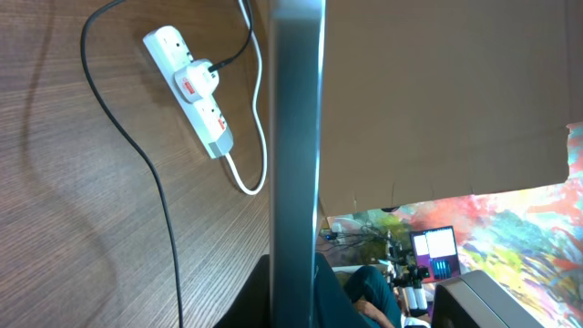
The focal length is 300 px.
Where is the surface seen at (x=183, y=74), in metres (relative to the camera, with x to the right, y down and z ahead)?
(-0.148, -0.124, 0.402)

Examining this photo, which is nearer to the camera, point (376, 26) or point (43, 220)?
point (43, 220)

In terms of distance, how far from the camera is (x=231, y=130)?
564mm

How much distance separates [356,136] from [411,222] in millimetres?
1859

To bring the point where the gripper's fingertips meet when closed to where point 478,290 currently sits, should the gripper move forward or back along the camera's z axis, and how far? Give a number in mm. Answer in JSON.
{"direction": "forward", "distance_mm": 33}

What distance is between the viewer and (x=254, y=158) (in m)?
0.625

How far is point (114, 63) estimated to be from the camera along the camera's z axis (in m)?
0.355

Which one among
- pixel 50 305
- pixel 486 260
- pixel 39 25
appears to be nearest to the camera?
pixel 50 305

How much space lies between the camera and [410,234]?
233.7 centimetres

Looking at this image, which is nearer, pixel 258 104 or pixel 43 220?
pixel 43 220

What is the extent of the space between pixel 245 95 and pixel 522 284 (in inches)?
111.12

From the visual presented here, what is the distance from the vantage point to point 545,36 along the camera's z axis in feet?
2.160

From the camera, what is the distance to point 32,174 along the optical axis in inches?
10.17

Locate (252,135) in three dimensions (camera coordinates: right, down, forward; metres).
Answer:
(-0.085, -0.064, 0.636)

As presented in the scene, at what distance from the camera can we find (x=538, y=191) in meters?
2.131

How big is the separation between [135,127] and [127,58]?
0.089 m

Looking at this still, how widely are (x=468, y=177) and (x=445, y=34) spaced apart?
1.251 feet

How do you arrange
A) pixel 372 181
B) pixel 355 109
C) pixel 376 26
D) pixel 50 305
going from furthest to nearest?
pixel 372 181 → pixel 355 109 → pixel 376 26 → pixel 50 305

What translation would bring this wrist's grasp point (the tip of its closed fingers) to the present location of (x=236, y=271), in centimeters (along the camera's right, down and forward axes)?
(-9.4, 14.6, 40.4)

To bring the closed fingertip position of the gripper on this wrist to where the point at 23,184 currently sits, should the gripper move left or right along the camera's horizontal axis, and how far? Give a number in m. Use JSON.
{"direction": "left", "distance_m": 0.230}

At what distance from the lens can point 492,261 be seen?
7.711ft

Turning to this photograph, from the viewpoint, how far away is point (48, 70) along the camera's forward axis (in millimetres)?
286

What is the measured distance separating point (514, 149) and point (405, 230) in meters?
1.820

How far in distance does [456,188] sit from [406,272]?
152.9 cm

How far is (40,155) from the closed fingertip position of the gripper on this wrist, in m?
0.289

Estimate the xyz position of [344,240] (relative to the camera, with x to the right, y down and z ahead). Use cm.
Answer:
(46.3, 66.9, 259.8)

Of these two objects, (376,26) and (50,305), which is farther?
(376,26)
